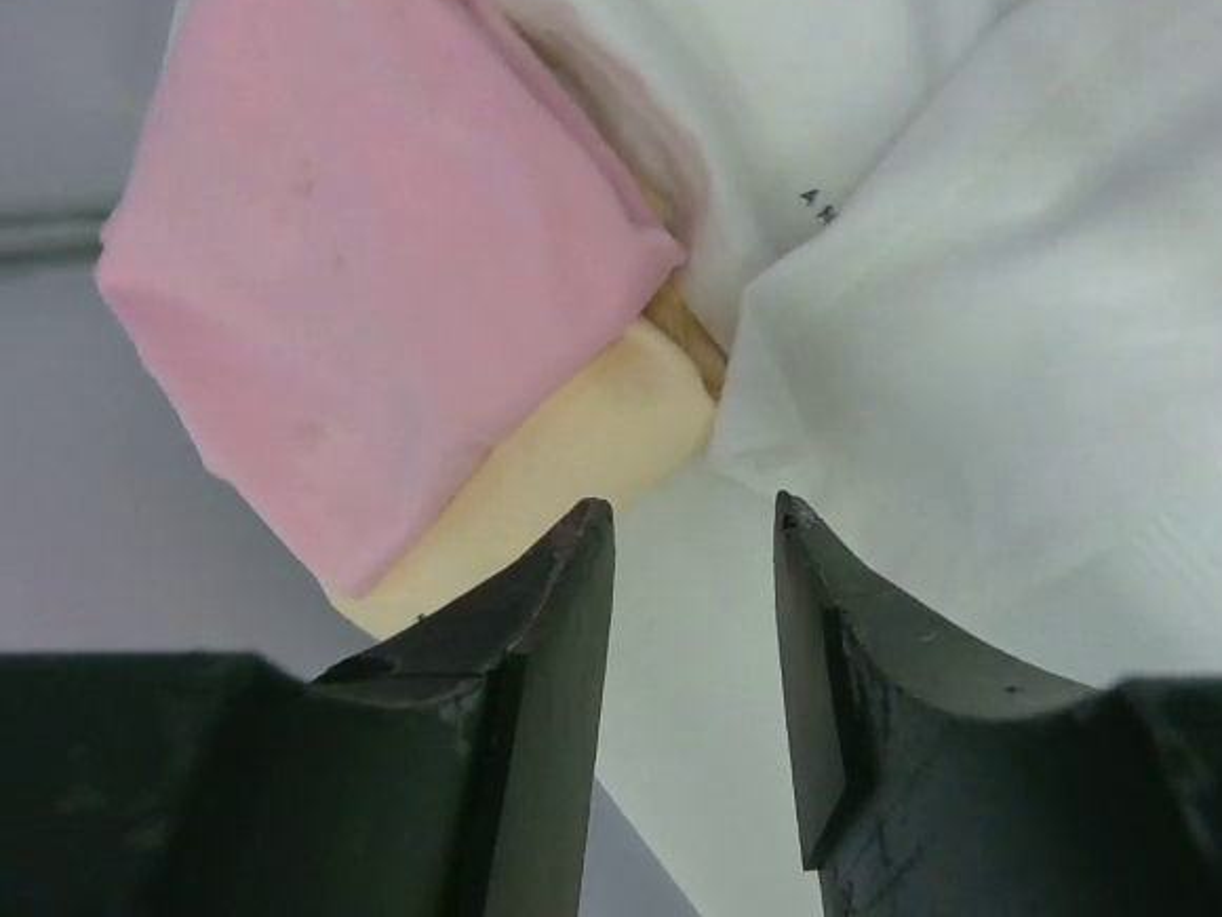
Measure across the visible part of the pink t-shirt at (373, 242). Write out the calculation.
Actual size ≈ 18.6 cm
Edge pixels: (176, 45), (536, 404)
Size in the image = sqrt((536 - 176)^2 + (404 - 45)^2) = 508 px
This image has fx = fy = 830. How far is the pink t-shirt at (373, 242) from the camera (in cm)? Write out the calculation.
Depth = focal length * actual size / size in the image = 830 * 18.6 / 508 = 30.4 cm
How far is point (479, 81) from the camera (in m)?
0.247
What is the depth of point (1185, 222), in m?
0.211
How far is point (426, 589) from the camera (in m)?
0.349
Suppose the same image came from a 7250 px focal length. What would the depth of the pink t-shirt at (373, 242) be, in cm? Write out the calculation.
Depth = focal length * actual size / size in the image = 7250 * 18.6 / 508 = 265.5 cm
